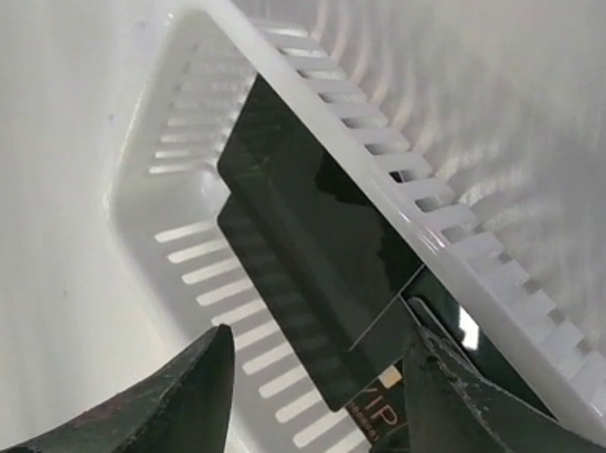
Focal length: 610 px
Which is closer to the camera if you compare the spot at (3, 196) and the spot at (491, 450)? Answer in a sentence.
Of the spot at (3, 196) and the spot at (491, 450), the one in front from the camera's view is the spot at (491, 450).
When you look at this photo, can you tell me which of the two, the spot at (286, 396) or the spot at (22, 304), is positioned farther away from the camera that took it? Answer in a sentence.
Between the spot at (286, 396) and the spot at (22, 304), the one lying at greater depth is the spot at (22, 304).
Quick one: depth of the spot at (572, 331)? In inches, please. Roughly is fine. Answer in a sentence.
From the lens, the spot at (572, 331) is about 6 inches away.
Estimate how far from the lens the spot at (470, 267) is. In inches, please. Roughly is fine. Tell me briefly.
The spot at (470, 267) sits 5 inches from the camera.
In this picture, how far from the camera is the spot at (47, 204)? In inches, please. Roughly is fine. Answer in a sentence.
The distance between the lens and the spot at (47, 204) is 13 inches.
